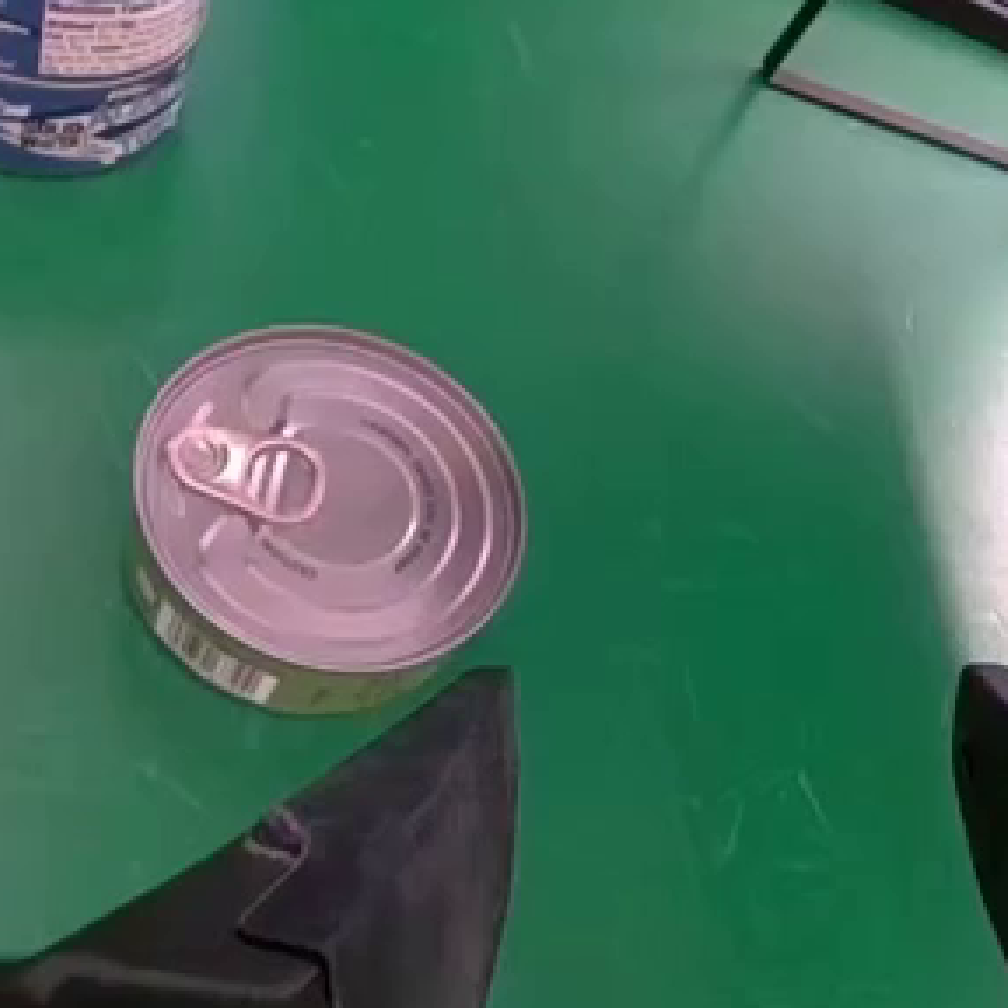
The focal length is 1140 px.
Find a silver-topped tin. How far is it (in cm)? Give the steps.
Pixel: (320, 509)
Edge pixels: (134, 519), (526, 519)
Apparent size = 526 - 134 = 392 px
Actual size ~ 8.5 cm
Distance from the camera = focal length * actual size / apparent size = 1140 * 8.5 / 392 = 24.7 cm
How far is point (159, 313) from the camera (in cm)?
28.6
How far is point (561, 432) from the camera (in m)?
0.329
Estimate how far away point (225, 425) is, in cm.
24.6
